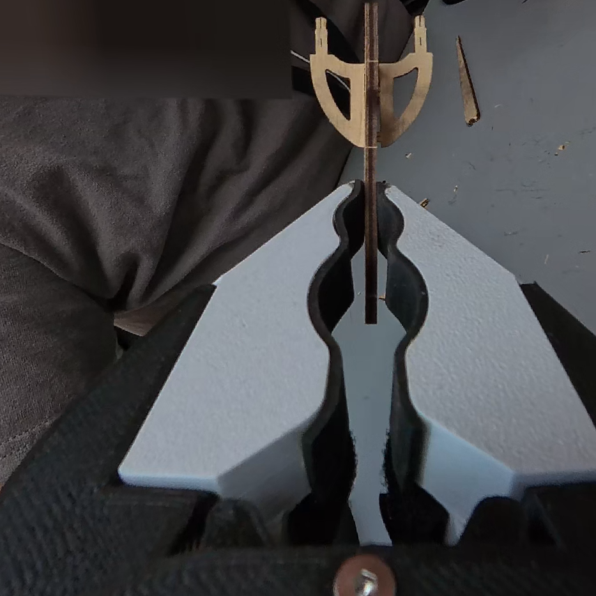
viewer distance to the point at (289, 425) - 7 centimeters
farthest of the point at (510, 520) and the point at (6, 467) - the point at (6, 467)
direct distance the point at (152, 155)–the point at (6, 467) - 18 centimeters
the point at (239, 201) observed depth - 37 centimeters
